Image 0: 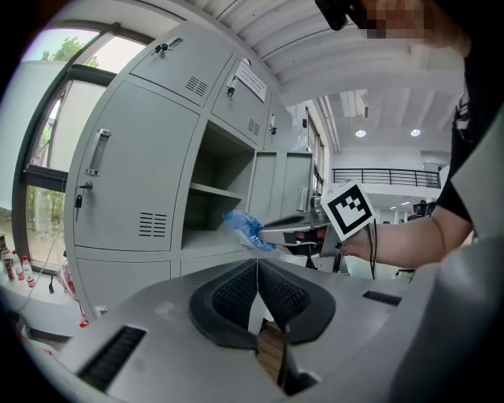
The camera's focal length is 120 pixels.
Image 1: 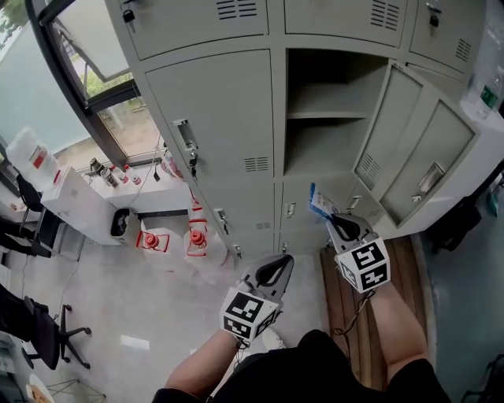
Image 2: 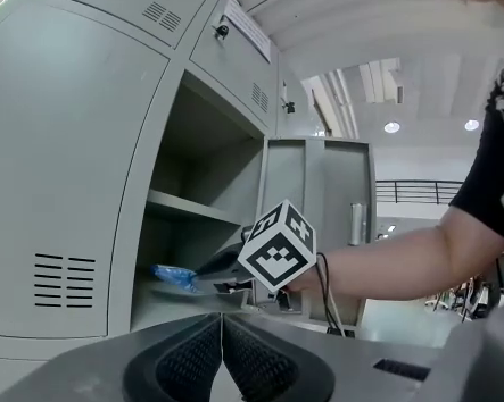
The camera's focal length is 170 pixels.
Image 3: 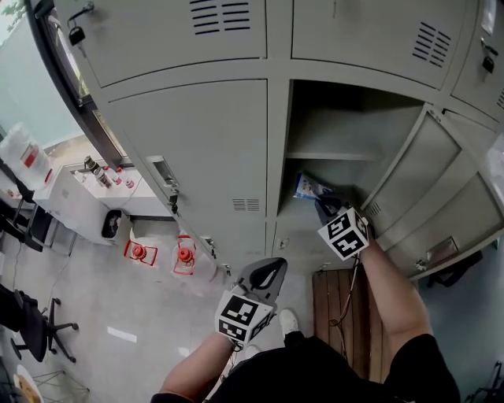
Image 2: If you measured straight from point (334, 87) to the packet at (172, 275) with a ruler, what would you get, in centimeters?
532 cm
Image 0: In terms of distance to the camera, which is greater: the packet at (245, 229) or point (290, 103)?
point (290, 103)
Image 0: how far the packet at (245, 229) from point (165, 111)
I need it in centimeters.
37 cm
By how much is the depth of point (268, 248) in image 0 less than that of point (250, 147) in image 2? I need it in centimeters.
26 cm
